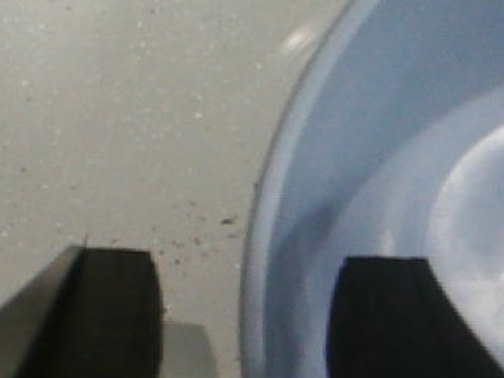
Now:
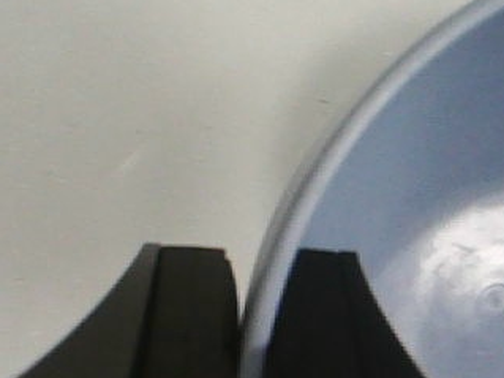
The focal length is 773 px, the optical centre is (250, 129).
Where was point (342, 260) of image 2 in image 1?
on the gripper
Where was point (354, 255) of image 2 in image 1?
on the gripper
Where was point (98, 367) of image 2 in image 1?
on the gripper
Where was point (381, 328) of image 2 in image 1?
on the gripper
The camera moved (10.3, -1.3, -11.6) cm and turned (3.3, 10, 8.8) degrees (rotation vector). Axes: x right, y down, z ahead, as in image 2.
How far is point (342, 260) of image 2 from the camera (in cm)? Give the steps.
Same point in image 1: it moves with the camera, so can't triangulate
Depth by eye ≈ 11.3 cm
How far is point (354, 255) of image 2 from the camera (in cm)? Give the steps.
Same point in image 1: it moves with the camera, so can't triangulate
Depth by eye ≈ 11.4 cm
